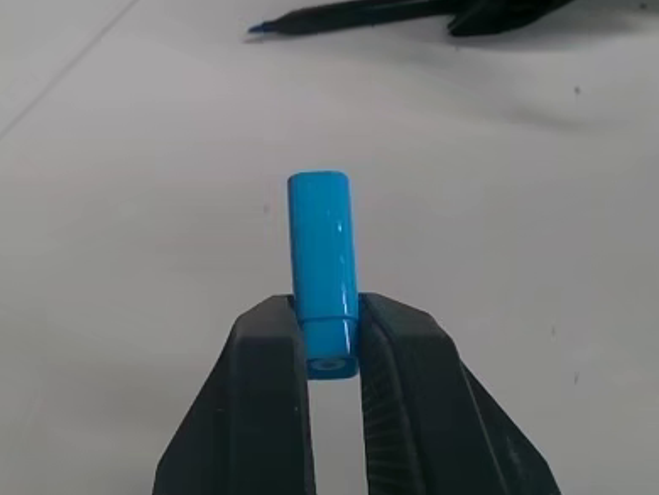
Prompt: Checking: how far is the cap at pixel (323, 266) from my camera right now? Roughly is fine.
Response: About 99 mm.

Prompt: How much further away from here is the spot at pixel (108, 36) than the spot at pixel (561, 59)? Roughly is fine.
Response: About 43 mm.

Prompt: Out of the spot at pixel (558, 120) and the spot at pixel (68, 46), which one is the farther away?
Response: The spot at pixel (68, 46).

Prompt: What distance is the spot at pixel (602, 149) from the camera at? Roughly is fine.
Response: About 216 mm.

Prompt: Tell me how far into the scene the spot at pixel (550, 31) sits, measured from the camera. Roughly is fine.
Response: About 262 mm.

